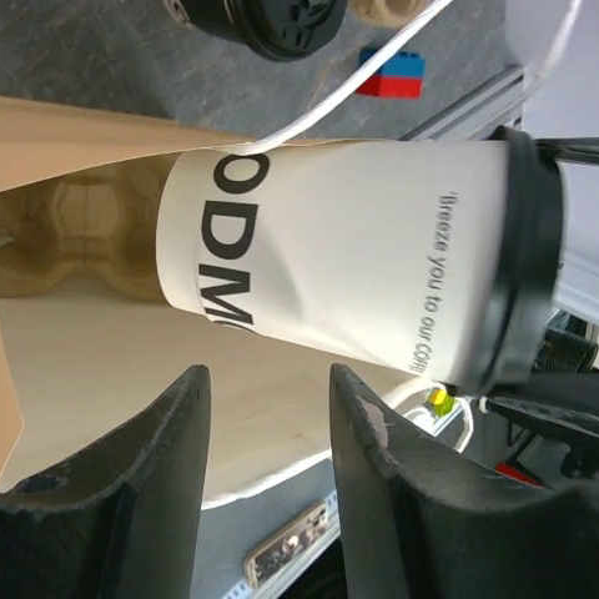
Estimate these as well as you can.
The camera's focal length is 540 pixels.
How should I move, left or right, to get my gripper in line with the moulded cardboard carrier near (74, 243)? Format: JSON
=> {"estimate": "left"}
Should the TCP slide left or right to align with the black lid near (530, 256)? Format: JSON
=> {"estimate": "right"}
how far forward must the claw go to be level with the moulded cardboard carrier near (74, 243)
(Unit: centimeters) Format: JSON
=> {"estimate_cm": 15.2}
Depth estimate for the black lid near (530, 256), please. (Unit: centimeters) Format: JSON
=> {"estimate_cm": 14.0}
